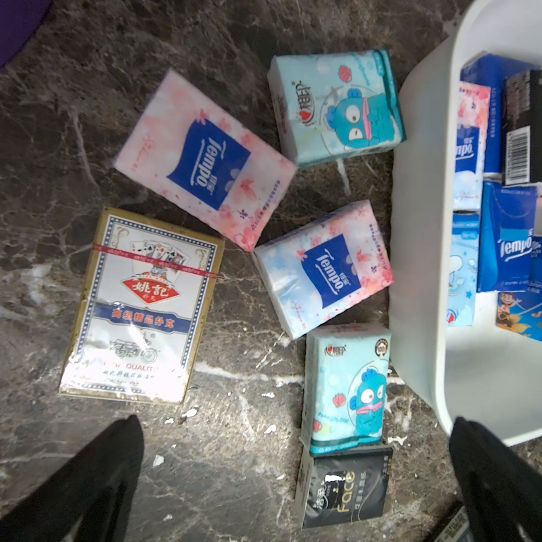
1. With sorted(objs, key=lambda o: -o.x), would the card deck appear before or after a detection at the image's centre column?
After.
2. With left and right reversed by mistake, which of the teal pack or the card deck would be picked as 'the one on the right'?
The card deck.
